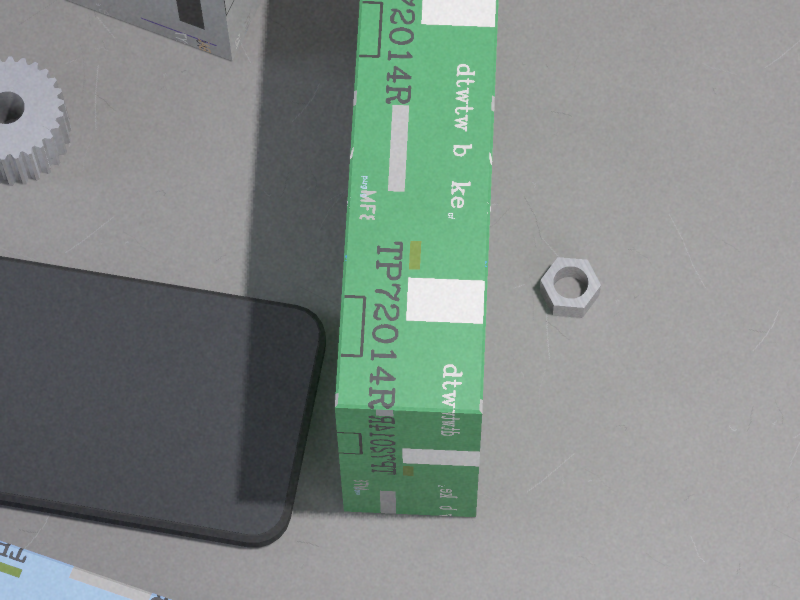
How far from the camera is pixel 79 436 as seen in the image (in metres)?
0.81

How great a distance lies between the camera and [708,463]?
0.81 metres

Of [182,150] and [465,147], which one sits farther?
[182,150]

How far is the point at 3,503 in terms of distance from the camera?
804 mm

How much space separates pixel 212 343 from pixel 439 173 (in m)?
0.11

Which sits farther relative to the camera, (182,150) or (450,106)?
(182,150)

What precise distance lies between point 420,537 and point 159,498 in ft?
0.26

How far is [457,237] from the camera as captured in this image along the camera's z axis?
0.74 metres

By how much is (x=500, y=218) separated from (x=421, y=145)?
9.7 cm

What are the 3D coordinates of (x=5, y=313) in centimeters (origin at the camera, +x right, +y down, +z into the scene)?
(-12.0, 0.4, 82.2)

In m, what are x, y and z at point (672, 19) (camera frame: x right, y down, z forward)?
(0.088, -0.090, 0.868)

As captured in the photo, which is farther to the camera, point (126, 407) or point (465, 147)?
point (126, 407)

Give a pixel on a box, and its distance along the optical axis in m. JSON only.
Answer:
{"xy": [417, 257], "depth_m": 0.737}

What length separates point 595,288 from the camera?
32.43 inches

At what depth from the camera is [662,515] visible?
0.81 m

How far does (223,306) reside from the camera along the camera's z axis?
32.39 inches

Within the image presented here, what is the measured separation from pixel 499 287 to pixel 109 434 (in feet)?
0.42

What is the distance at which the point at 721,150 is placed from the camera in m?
0.85
